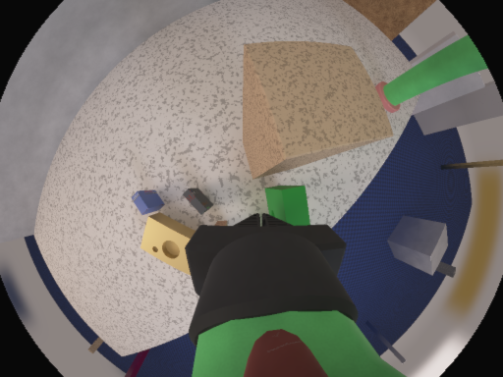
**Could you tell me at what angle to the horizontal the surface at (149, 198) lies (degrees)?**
90 deg

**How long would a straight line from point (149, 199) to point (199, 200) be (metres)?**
0.09 m

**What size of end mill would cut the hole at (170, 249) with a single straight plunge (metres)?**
0.03 m

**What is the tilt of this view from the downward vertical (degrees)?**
3 deg

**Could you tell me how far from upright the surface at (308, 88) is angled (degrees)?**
90 deg

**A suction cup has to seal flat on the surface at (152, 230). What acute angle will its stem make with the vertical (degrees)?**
0 deg

